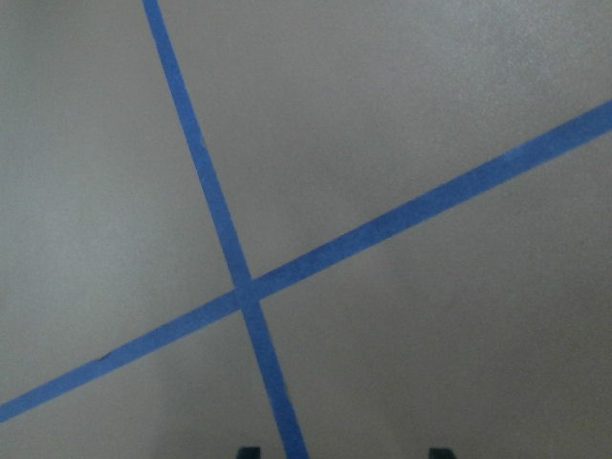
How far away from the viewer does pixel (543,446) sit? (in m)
About 0.148 m.

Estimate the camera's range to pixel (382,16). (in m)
About 0.201 m from the camera.

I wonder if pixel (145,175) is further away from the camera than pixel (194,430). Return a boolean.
true

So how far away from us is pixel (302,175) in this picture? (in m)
That's 0.205 m.

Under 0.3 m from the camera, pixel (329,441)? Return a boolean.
true

